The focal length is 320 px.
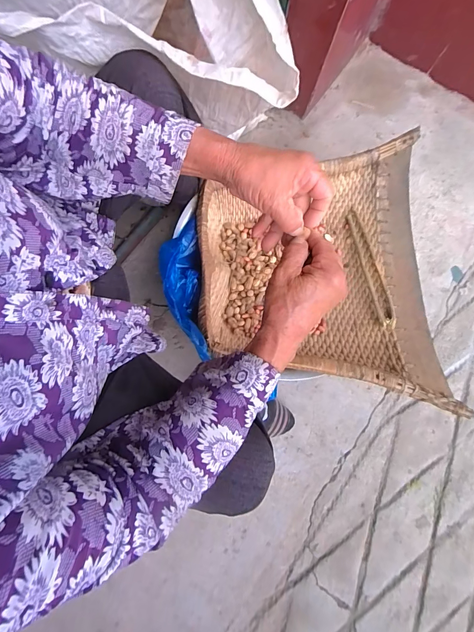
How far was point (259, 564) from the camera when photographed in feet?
2.272

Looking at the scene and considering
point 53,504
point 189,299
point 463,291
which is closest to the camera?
point 53,504

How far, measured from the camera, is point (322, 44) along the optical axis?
69.2cm

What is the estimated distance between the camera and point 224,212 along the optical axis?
70.1cm

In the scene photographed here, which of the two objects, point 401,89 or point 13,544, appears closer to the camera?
point 13,544

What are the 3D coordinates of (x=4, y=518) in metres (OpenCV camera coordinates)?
(-0.138, 0.120, 0.176)

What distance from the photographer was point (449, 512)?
2.678 feet

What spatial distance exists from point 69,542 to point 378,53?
50.43 inches

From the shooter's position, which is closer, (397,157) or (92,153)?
(92,153)

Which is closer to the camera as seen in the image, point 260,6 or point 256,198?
point 256,198

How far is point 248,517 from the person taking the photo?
705mm

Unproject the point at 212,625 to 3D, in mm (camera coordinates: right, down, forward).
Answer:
(-55, 653, 675)

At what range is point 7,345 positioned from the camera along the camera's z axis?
0.698 feet

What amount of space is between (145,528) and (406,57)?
1.254 meters

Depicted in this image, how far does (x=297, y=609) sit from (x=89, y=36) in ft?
3.529

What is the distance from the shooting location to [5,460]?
198 mm

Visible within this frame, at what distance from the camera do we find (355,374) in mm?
551

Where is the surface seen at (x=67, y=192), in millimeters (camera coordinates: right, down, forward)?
(-189, -137, 331)

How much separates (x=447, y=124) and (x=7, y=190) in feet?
3.625

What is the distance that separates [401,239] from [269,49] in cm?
42.7

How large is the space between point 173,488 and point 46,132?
1.094ft

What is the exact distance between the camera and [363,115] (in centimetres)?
90.9

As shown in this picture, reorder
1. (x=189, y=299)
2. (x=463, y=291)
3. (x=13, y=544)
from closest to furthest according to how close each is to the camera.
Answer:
1. (x=13, y=544)
2. (x=189, y=299)
3. (x=463, y=291)
